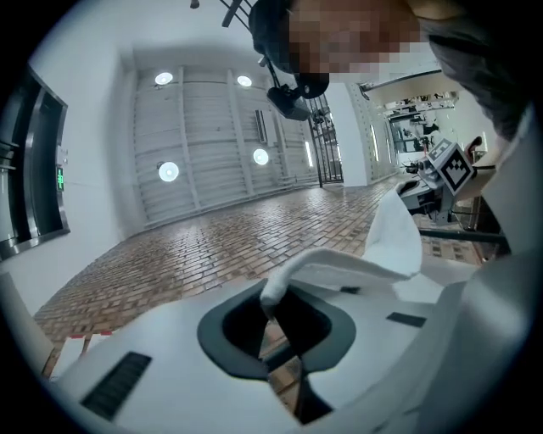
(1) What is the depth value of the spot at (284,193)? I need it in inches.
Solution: Approximately 162.8 in.
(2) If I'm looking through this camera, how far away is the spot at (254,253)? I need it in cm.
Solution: Approximately 76.4 cm.
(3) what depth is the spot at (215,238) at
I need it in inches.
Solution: Approximately 45.0 in.
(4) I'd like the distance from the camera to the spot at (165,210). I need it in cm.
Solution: Approximately 309.2 cm.
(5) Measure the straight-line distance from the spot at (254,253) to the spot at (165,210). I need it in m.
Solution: Approximately 3.773 m.
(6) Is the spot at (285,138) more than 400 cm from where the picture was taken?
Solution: Yes.
